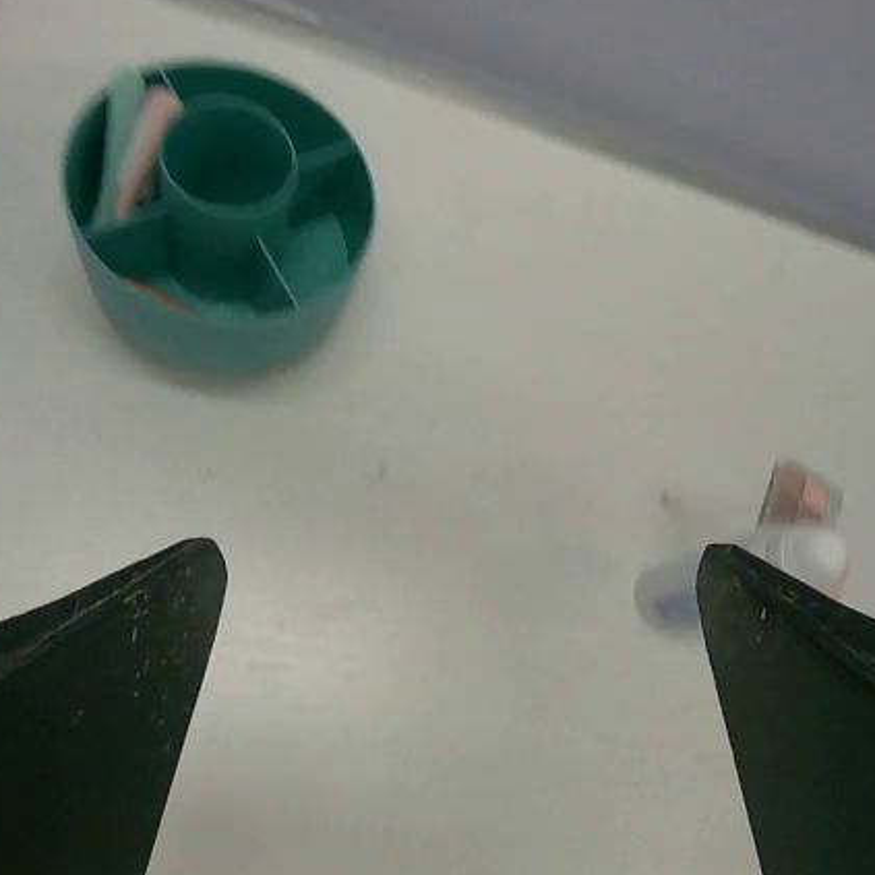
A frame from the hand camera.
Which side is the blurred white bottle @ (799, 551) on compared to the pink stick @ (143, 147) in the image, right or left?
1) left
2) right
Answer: 2
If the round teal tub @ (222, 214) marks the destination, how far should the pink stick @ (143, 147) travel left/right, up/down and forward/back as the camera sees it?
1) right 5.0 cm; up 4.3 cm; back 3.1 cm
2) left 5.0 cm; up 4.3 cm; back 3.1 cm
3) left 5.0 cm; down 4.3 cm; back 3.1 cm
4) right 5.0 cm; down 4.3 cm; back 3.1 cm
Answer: 4
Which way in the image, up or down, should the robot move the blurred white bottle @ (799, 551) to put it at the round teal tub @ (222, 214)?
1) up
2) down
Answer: 1
